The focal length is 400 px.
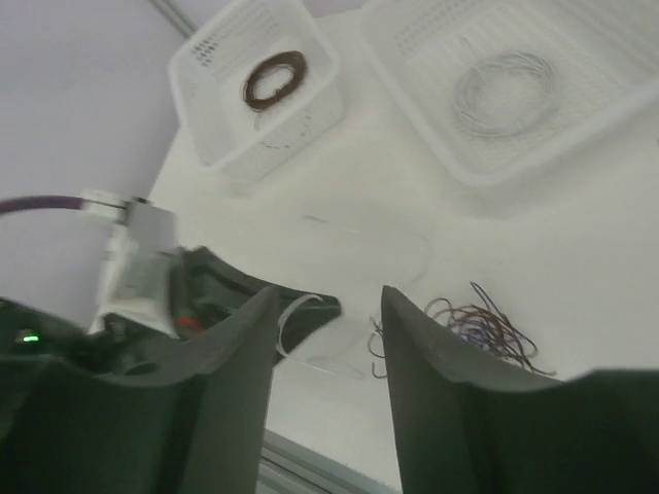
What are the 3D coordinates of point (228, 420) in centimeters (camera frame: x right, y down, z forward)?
(-2.1, 3.5, 8.1)

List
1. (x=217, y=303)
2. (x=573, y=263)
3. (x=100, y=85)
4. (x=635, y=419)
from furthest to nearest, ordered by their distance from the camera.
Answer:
1. (x=100, y=85)
2. (x=573, y=263)
3. (x=217, y=303)
4. (x=635, y=419)

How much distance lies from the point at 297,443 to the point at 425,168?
0.388 metres

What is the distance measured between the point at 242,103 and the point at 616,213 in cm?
64.1

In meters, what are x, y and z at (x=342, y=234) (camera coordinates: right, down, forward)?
(0.013, -0.017, 0.565)

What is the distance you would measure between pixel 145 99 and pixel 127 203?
761 mm

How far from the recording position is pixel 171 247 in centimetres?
22.4

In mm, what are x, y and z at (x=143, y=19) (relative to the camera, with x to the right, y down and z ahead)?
(-397, -474, 833)

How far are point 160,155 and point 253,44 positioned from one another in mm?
326

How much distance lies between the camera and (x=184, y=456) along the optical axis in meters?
0.062

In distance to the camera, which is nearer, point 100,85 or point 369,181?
point 369,181

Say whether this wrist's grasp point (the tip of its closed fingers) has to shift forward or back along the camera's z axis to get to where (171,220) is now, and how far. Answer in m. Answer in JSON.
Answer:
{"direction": "forward", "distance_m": 0.073}

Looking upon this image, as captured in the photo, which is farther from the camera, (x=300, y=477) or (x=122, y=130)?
(x=122, y=130)

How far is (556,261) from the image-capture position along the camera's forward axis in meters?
0.428

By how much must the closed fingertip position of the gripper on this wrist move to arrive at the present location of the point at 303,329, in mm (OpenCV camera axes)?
(-22, 48, 167)

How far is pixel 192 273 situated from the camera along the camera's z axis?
0.259 m

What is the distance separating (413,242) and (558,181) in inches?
7.04

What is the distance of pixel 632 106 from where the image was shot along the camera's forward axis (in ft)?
1.180

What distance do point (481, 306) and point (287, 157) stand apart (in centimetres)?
38.4

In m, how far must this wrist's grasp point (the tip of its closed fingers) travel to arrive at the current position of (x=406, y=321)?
0.048

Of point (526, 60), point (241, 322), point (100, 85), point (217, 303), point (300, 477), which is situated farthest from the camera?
point (100, 85)

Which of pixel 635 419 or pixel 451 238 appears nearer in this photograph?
pixel 635 419

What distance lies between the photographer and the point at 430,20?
58.9 centimetres

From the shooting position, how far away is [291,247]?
1.954 feet

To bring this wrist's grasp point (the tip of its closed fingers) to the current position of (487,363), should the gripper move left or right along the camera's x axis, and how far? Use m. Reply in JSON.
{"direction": "right", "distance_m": 0.032}

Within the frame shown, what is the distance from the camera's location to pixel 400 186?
1.811ft

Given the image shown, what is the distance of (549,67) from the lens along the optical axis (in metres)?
0.507
